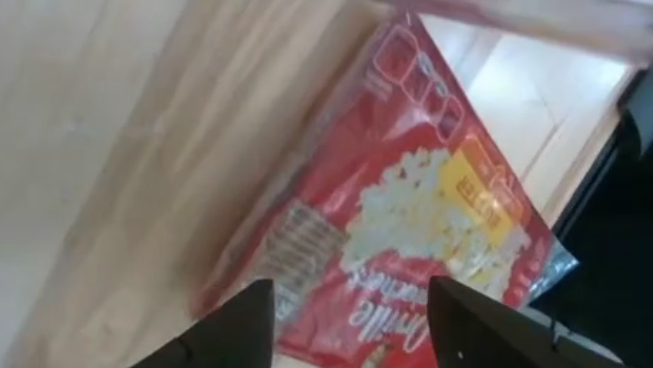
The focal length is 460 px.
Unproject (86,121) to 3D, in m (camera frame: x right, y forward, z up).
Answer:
(-0.054, 0.102, 0.014)

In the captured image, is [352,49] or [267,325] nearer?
[267,325]

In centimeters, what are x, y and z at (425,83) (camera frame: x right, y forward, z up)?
(3.0, 14.4, 3.1)

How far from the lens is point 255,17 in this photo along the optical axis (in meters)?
0.115

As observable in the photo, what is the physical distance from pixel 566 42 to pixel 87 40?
0.181 metres

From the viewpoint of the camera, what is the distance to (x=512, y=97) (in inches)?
7.39

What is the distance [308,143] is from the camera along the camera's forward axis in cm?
13.5

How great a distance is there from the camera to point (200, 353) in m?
0.063

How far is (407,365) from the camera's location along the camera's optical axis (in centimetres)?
18.9

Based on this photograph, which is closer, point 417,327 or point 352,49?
point 352,49

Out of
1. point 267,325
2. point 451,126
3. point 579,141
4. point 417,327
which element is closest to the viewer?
point 267,325

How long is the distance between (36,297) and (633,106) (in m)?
0.281

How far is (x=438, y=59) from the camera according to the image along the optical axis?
0.474 feet

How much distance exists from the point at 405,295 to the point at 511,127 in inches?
3.30

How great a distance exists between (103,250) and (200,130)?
39 mm

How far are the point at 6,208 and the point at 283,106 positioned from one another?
0.071 m

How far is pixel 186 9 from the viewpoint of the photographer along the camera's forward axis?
105mm

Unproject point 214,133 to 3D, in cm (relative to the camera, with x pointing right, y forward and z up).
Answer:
(-2.9, 12.0, 1.3)

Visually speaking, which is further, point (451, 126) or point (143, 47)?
point (451, 126)

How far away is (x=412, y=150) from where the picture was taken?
0.150 meters

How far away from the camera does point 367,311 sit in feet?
0.543

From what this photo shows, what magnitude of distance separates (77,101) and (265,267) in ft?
0.218

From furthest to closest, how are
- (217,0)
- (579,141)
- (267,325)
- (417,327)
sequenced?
(579,141)
(417,327)
(217,0)
(267,325)
